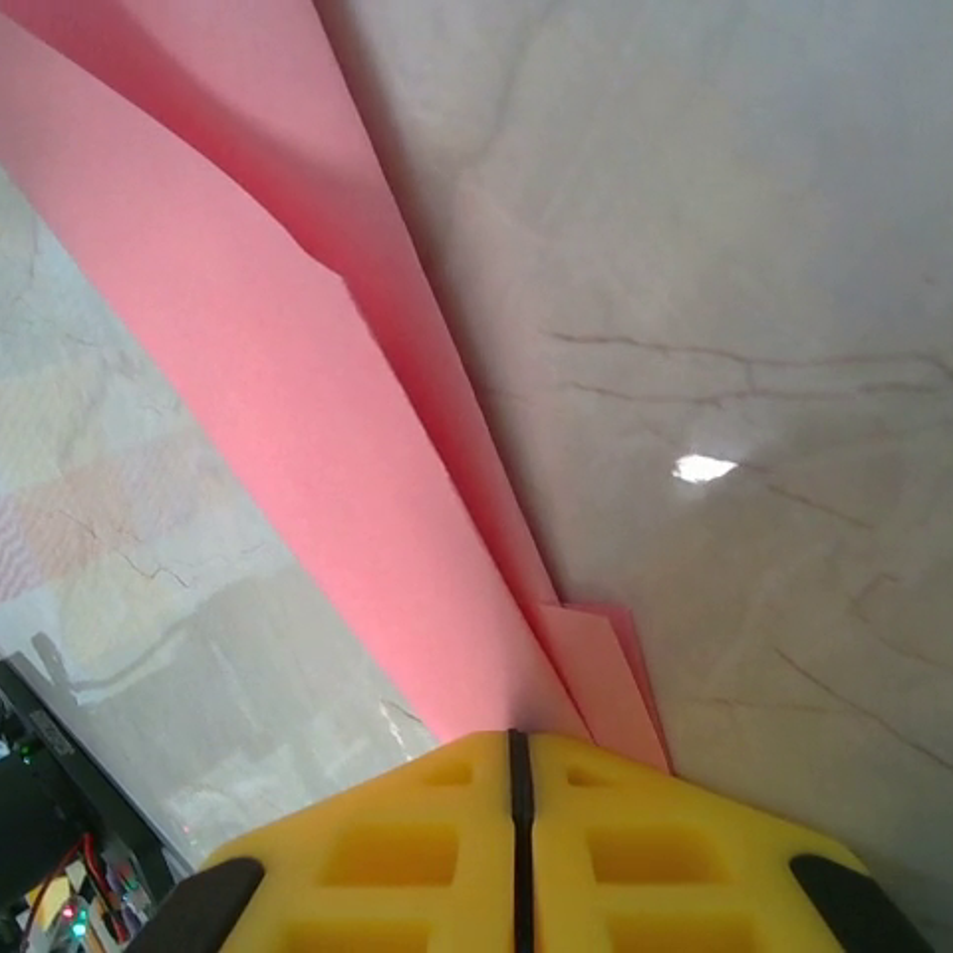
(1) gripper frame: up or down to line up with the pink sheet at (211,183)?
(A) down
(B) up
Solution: (B) up
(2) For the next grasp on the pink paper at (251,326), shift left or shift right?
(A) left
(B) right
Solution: (A) left
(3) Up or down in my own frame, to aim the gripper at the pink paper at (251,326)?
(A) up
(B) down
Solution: (A) up
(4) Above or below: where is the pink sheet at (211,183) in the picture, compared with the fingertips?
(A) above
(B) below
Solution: (A) above
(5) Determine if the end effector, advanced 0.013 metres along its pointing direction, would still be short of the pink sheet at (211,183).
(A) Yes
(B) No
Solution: (A) Yes
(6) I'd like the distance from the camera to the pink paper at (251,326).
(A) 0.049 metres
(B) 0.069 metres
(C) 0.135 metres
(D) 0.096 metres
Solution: (D) 0.096 metres
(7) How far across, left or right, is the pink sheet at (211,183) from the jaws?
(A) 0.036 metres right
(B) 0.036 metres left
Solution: (B) 0.036 metres left
